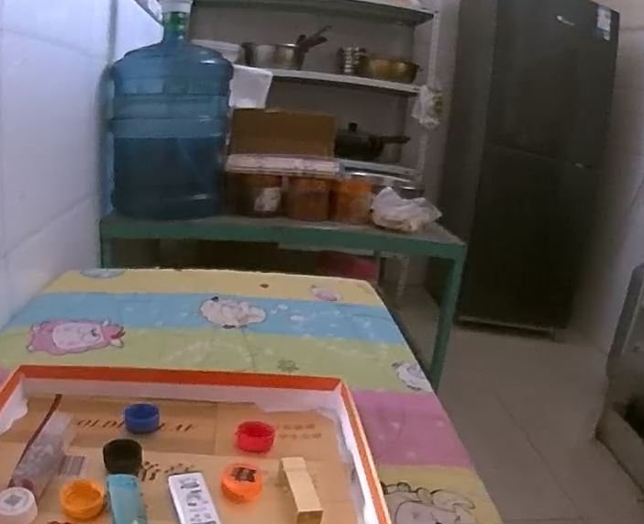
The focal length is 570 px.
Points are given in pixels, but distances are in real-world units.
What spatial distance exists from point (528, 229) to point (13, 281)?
2002 millimetres

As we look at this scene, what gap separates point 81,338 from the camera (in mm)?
608

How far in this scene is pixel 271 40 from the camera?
2.379 m

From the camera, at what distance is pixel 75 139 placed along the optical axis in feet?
3.163

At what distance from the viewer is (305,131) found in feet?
4.395

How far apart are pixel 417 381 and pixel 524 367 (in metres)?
1.571

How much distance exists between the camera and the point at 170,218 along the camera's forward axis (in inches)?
47.67

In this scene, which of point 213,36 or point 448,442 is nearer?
point 448,442

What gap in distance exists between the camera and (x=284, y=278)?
2.958 feet

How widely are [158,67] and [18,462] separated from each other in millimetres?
966

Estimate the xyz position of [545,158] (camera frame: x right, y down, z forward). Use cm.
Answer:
(89.4, -45.8, 214.9)

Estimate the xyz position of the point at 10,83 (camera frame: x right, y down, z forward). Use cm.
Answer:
(-38.7, -25.9, 64.1)

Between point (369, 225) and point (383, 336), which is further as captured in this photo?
point (369, 225)

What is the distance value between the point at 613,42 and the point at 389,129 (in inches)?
42.69

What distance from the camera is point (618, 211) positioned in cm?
224.7

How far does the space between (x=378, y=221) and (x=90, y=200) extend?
0.632 m

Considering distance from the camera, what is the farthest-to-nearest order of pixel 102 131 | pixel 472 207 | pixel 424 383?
pixel 472 207 → pixel 102 131 → pixel 424 383

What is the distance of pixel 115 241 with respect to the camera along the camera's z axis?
1.204 metres

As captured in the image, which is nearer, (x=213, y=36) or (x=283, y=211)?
(x=283, y=211)

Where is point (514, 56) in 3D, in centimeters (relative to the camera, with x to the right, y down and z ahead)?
(74.2, -82.8, 201.4)

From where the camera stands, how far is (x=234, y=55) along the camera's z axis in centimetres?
218.0

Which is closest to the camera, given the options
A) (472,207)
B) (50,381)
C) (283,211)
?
(50,381)

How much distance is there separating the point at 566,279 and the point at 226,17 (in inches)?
72.08
